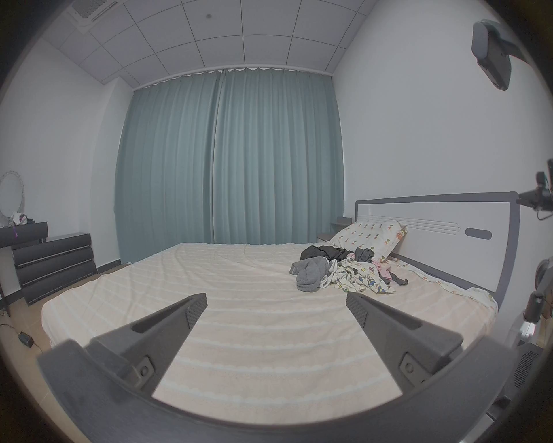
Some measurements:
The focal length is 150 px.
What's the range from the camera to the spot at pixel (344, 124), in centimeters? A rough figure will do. 168 cm
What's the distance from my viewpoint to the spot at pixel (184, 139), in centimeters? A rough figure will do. 161 cm
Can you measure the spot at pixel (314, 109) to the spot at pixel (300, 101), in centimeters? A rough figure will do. 22 cm
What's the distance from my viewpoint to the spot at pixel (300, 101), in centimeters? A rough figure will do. 172 cm
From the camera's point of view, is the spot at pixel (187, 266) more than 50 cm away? Yes
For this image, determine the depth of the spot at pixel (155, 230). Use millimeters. 1668 mm
